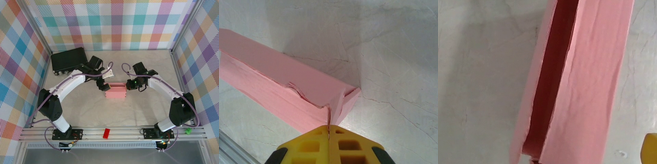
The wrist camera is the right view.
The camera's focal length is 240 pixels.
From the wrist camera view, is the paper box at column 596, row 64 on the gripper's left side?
no
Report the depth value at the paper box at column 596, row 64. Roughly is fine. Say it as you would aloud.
one hundred fifty-five millimetres
